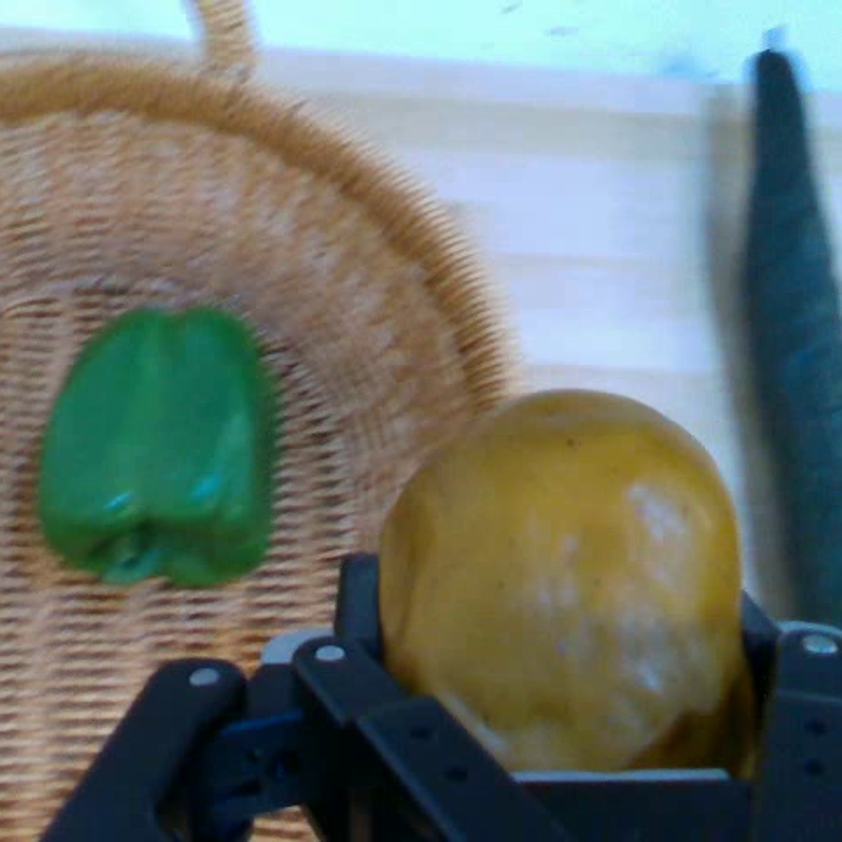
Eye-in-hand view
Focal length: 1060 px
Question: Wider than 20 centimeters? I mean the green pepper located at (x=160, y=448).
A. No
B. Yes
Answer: A

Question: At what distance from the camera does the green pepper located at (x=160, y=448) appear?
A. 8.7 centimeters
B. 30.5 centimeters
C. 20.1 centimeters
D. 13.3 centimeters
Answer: B

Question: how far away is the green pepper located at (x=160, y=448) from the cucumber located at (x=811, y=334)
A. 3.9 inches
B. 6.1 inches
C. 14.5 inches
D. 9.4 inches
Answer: D

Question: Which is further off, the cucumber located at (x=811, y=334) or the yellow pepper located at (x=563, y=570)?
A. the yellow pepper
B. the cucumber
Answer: B

